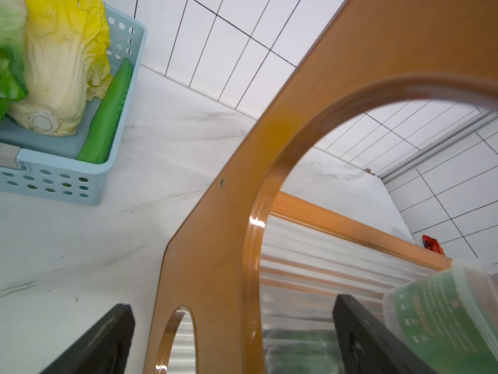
how far to strafe and how far to raise or lower to aim at the green-based cup at (445, 320)
1. left by 14 cm, down by 4 cm 2. left by 14 cm, up by 4 cm 3. right by 14 cm, up by 4 cm 4. right by 14 cm, down by 4 cm
Answer: 4. right by 14 cm, down by 4 cm
Could you estimate how far the green-based cup at (445, 320) is from the camera?
1. 8 cm 2. 13 cm
Answer: 2. 13 cm
